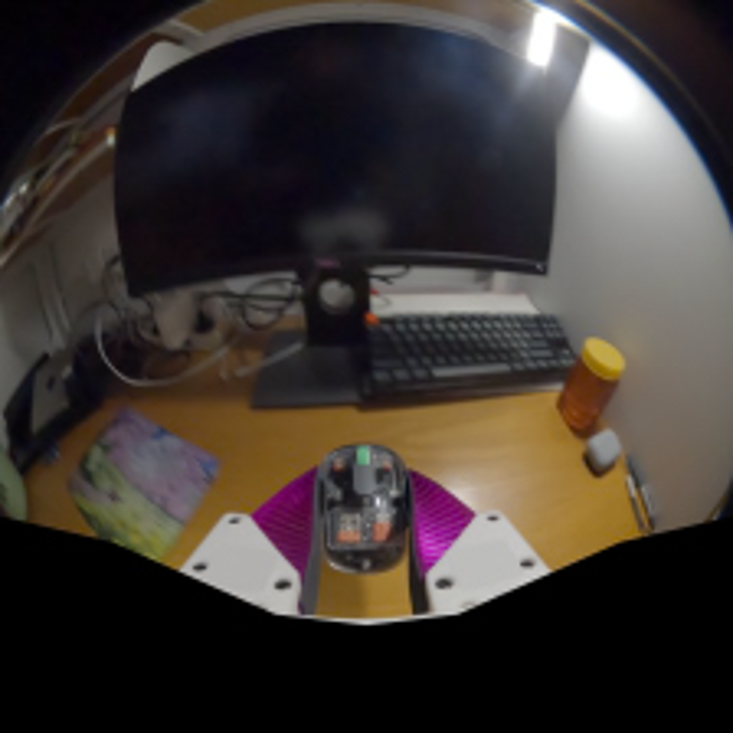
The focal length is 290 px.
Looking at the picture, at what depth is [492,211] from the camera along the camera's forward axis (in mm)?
268

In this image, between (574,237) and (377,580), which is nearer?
(377,580)

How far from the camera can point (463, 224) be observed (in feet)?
0.907

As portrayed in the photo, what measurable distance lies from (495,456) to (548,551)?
0.143 metres

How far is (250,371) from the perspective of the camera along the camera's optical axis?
437 mm

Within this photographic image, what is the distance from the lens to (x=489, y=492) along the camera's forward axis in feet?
0.901

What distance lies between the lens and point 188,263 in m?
0.265

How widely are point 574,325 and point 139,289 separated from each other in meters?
0.674

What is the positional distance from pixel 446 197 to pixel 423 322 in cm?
19.4

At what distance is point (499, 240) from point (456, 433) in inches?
9.58

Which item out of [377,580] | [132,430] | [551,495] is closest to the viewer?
[377,580]

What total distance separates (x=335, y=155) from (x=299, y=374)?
0.299 metres

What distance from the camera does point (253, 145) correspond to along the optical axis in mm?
203

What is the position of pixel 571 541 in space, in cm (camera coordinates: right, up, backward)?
(22.9, -19.7, -20.5)

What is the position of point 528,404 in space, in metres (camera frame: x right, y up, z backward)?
(0.242, -0.058, -0.378)

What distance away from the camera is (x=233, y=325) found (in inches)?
21.08

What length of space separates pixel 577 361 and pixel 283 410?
16.45 inches

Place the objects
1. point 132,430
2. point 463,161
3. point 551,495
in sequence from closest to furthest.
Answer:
point 463,161 < point 551,495 < point 132,430

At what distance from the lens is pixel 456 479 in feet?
0.956

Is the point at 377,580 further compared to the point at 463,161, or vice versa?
the point at 463,161

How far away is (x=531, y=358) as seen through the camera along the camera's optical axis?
0.384 m

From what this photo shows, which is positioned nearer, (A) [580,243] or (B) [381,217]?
(B) [381,217]

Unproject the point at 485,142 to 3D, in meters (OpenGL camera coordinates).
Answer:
(0.130, 0.244, -0.218)
